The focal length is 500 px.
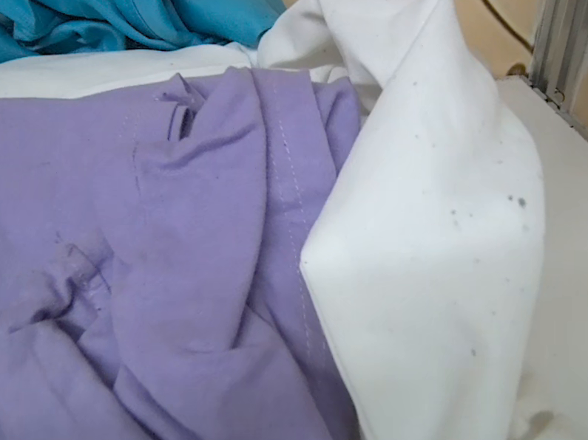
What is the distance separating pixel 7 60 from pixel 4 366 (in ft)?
0.729

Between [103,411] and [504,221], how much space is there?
4.79 inches

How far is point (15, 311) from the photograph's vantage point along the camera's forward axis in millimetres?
166

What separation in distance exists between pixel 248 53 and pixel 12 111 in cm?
13.3

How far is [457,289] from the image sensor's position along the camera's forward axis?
128mm

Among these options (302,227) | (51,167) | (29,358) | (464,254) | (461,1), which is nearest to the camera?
(464,254)

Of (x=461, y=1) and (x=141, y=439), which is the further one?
(x=461, y=1)

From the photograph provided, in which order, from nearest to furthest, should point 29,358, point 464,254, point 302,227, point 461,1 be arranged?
1. point 464,254
2. point 29,358
3. point 302,227
4. point 461,1

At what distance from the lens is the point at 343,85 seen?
20.0 centimetres

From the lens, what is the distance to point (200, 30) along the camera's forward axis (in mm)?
310

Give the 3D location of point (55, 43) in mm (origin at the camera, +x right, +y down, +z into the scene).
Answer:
(-150, -105, 324)

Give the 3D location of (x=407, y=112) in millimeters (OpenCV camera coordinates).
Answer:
(35, -30, 150)

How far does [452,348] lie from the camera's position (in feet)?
0.409

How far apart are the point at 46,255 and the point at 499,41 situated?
443 millimetres

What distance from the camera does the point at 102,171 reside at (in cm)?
18.8

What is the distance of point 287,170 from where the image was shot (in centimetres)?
18.5

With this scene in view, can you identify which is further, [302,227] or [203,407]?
[302,227]

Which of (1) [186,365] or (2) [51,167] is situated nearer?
(1) [186,365]

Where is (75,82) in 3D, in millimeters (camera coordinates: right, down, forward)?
(-107, -63, 250)

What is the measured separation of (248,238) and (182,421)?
5.8 cm

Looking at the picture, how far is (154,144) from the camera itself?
0.185 meters

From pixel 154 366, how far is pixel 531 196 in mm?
116

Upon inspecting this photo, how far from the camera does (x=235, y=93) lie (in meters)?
0.187
